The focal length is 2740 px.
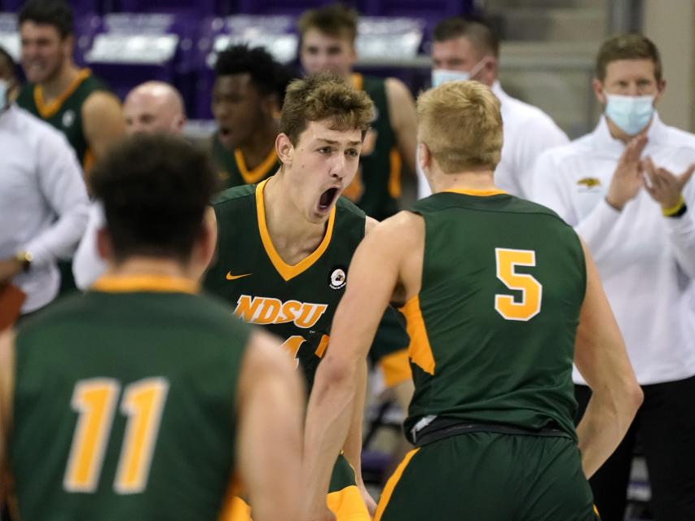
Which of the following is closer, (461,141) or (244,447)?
(244,447)

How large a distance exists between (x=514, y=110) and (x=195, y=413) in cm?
790

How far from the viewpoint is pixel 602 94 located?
11.1m

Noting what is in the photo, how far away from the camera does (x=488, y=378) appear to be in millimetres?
6855

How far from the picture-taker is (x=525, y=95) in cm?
1597

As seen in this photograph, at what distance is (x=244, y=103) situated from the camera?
12844 millimetres

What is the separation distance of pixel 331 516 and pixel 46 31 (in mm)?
8994

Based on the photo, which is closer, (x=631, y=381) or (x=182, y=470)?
(x=182, y=470)

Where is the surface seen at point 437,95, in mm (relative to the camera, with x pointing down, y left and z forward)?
(-437, -238, 7269)

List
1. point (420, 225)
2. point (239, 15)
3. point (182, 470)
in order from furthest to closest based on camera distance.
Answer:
1. point (239, 15)
2. point (420, 225)
3. point (182, 470)

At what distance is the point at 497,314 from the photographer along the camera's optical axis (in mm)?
6851

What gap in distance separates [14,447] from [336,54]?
31.6 feet

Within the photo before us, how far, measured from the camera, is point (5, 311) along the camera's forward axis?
43.2ft

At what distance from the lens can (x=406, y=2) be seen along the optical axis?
19.1 metres

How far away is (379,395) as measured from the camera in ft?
50.9

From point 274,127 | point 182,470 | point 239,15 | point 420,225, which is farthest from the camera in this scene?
point 239,15

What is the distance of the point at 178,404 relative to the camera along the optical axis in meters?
4.61

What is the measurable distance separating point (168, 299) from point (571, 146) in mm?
6500

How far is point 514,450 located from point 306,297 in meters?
1.33

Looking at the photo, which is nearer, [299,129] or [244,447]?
[244,447]

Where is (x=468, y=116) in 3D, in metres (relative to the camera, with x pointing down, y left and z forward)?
(-0.38, -0.32, 7.14)

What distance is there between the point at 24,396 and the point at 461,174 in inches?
108

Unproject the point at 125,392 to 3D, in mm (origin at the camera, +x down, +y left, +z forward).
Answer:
(222, 374, 4606)
